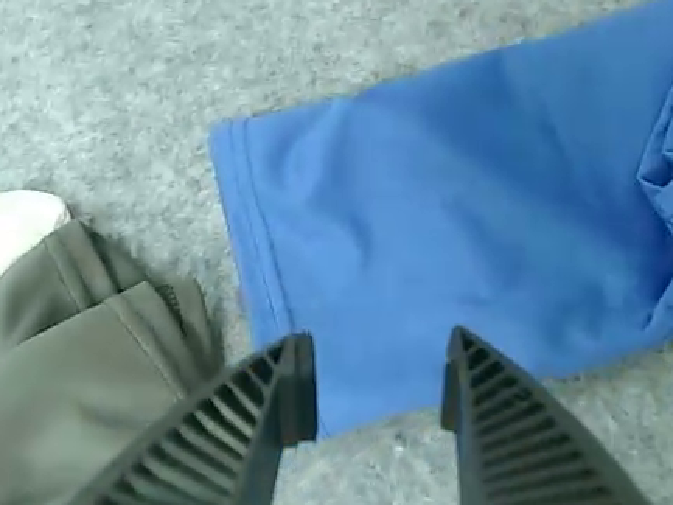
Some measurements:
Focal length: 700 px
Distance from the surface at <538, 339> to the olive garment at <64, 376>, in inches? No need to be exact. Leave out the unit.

7

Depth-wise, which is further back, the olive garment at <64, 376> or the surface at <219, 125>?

surface at <219, 125>

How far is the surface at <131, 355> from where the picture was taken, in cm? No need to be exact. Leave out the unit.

29

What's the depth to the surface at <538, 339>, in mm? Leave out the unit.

285

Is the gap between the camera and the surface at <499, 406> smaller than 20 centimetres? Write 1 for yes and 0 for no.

1

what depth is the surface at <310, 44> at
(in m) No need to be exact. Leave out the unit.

0.34

